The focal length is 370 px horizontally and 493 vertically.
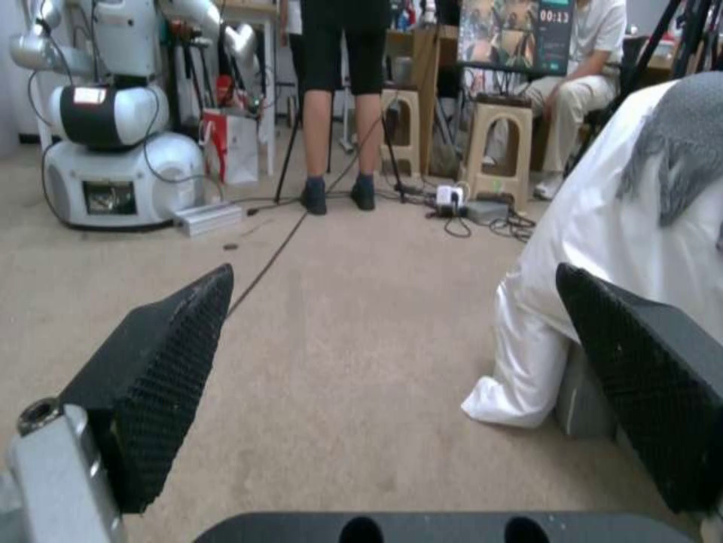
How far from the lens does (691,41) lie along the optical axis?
101.6 cm

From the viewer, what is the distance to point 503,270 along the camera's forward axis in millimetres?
1373

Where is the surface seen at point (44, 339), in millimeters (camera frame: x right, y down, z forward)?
(-764, 120, 877)

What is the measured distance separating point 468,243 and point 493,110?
0.584m

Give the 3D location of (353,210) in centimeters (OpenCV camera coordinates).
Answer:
(-4.7, -23.1, 181.6)

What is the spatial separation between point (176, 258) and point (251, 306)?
0.383m

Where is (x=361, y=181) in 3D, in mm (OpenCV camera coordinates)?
(-6, -338, 1822)

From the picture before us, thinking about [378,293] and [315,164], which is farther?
[315,164]

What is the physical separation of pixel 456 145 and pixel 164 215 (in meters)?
1.781

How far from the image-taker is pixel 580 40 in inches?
81.75

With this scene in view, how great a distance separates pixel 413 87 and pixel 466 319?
143.3 cm

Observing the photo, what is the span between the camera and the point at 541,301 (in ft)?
2.291

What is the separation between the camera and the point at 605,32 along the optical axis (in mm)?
1982

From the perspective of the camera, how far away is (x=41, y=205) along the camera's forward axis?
1.548 metres

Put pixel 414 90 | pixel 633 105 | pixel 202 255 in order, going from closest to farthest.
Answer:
1. pixel 633 105
2. pixel 202 255
3. pixel 414 90

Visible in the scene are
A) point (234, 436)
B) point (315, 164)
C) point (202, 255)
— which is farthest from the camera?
point (315, 164)

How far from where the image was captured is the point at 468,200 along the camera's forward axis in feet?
6.419

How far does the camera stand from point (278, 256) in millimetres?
1350

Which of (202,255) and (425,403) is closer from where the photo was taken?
(425,403)

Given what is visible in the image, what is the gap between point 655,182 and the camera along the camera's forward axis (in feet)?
1.713

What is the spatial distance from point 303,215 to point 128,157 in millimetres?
694

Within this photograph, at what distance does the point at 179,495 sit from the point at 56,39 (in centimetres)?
133.0

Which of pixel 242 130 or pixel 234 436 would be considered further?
pixel 242 130
